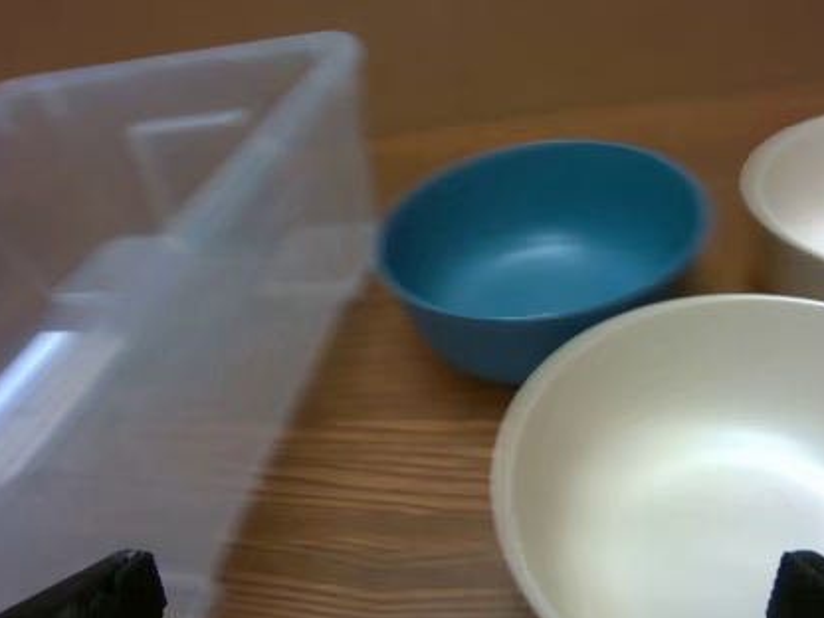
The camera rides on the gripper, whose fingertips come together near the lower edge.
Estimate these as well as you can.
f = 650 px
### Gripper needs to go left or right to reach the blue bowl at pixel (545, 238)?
right

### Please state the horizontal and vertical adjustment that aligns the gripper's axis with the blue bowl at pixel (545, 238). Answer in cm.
right by 5.3 centimetres and down by 3.0 centimetres

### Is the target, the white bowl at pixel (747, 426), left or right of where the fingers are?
right

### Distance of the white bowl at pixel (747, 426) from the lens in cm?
26.8 centimetres

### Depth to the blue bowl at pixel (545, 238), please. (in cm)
40.3 centimetres

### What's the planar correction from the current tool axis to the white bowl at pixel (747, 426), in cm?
right by 12.0 centimetres and down by 6.8 centimetres

